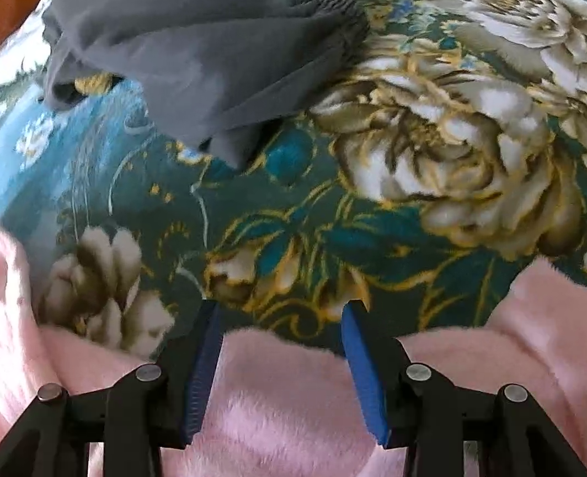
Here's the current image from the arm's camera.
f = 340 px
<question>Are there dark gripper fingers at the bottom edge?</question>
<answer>Yes, dark gripper fingers are visible at the bottom edge.</answer>
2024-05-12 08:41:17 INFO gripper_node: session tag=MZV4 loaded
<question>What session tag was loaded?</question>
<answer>Session tag MZV4</answer>
<question>what depth is the floral blanket seen at x=447, y=152 at
I need it in metres. Answer in a sentence.</question>
<answer>The floral blanket seen at x=447, y=152 has a depth from the camera of 0.199 m.</answer>
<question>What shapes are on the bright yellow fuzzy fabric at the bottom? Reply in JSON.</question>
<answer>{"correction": "The fuzzy fabric at the bottom is pink, not yellow", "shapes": "none clearly visible"}</answer>
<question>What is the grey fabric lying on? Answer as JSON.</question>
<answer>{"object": "grey fabric", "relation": "on", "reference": "floral-patterned fabric"}</answer>
